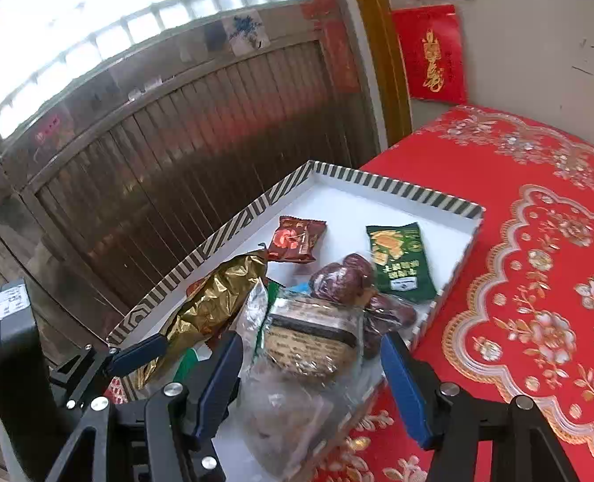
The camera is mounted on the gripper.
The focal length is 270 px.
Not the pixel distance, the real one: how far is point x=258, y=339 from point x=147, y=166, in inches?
14.2

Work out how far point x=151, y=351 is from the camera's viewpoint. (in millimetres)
180

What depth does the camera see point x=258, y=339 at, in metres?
0.160

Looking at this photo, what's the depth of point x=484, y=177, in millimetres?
286

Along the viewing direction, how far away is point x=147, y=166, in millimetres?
383

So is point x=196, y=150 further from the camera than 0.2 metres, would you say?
Yep.

